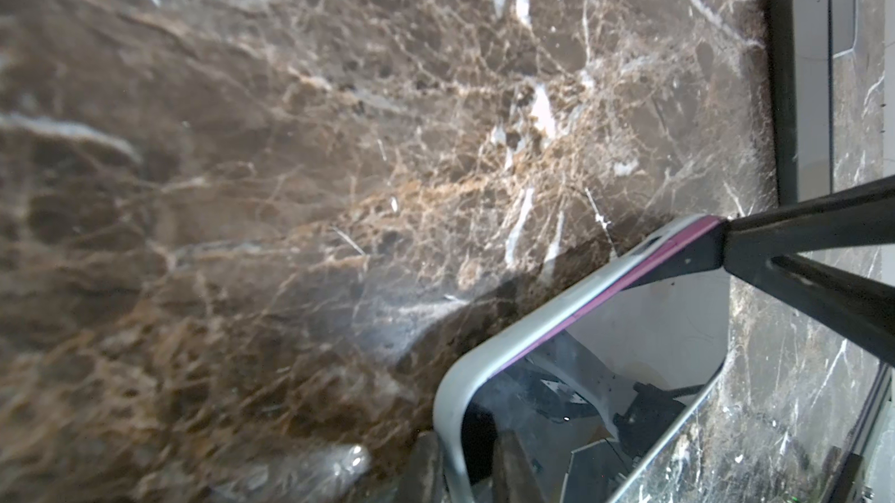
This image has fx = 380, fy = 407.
The lateral shift required before the jaws line up with the phone at (596,375) is four centimetres right.
The distance between the camera and the phone at (596,375) comes out to twelve centimetres.
